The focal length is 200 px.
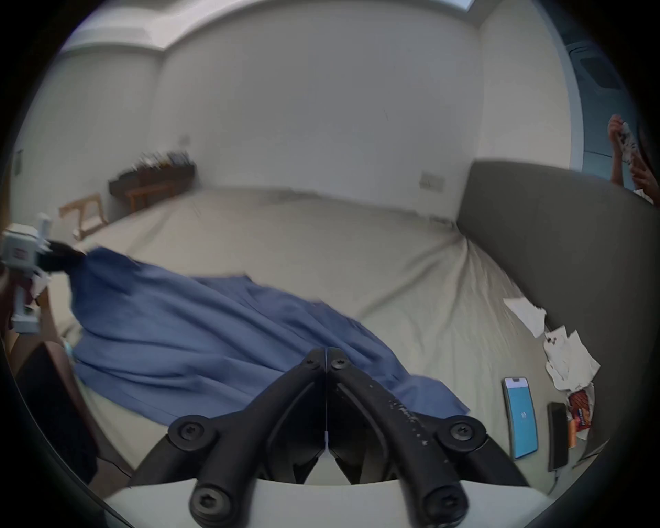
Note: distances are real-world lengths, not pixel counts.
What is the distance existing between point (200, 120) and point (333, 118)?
120.6 centimetres

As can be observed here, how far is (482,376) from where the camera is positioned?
227mm

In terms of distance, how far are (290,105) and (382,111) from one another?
625mm

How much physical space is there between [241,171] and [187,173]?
623 mm

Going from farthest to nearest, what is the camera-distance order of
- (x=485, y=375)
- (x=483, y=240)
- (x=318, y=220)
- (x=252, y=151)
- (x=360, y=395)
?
(x=252, y=151) > (x=483, y=240) > (x=318, y=220) > (x=485, y=375) > (x=360, y=395)

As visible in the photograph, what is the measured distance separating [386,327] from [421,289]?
0.165 m

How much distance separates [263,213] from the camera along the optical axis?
710 mm

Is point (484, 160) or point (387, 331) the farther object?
point (484, 160)

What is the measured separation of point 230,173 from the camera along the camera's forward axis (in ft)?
4.518

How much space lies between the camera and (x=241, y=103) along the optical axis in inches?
41.82

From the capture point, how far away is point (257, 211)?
0.731 m

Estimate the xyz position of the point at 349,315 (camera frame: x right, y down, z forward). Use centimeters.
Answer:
(3.4, 8.8, 33.1)

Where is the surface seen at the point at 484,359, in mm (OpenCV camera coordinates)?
(284, 175, 257)

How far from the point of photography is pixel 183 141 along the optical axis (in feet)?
4.163

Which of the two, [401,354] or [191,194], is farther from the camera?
[191,194]

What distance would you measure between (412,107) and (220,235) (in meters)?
1.305

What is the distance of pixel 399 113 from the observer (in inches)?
37.26

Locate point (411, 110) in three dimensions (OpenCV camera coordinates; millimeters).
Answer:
(519, -979, 917)

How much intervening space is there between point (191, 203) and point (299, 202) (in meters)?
0.541

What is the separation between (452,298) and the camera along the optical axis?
0.402 metres

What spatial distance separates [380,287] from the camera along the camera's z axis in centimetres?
40.9

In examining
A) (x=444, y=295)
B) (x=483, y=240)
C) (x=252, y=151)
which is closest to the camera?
(x=444, y=295)

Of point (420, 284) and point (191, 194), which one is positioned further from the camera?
point (191, 194)
